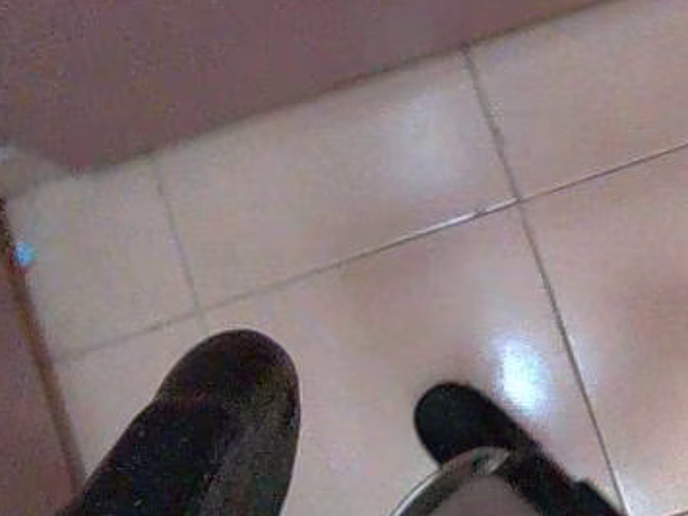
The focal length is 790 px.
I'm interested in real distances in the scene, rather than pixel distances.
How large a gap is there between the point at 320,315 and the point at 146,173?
0.620 ft

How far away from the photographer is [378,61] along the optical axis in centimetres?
64.2

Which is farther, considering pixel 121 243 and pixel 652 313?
pixel 121 243

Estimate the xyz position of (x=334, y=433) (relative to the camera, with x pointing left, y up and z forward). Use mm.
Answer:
(7, -144, 639)

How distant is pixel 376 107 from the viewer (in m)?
0.658

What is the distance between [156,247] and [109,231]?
42 mm

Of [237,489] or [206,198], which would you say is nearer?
[237,489]

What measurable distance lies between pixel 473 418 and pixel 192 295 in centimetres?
25.4

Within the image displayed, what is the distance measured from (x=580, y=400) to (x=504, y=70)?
10.94 inches

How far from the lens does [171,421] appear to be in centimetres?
7.8

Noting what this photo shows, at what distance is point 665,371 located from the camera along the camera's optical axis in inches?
23.66

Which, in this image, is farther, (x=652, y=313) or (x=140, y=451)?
(x=652, y=313)

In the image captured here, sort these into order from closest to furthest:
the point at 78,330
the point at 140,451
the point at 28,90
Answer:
1. the point at 140,451
2. the point at 28,90
3. the point at 78,330

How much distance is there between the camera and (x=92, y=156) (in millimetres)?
668

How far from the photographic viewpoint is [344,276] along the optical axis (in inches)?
25.65

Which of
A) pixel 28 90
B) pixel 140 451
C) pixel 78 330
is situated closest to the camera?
pixel 140 451

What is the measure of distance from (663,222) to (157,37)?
0.402 metres

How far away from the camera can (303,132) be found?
2.186 ft

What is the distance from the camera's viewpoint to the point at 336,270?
2.142 ft

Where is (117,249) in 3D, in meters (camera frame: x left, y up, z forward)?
(0.187, 0.006, 0.684)

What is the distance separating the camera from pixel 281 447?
0.310 ft

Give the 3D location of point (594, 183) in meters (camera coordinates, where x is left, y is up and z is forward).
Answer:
(-0.205, 0.062, 0.627)

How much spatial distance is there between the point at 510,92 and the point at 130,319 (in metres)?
0.368
